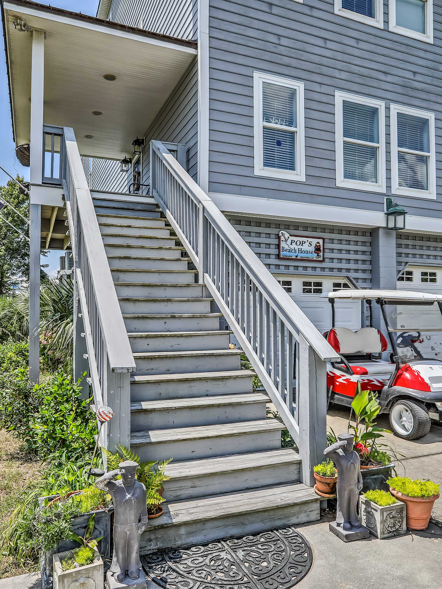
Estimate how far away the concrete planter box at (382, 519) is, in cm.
299.8
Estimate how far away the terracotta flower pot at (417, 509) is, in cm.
303.3
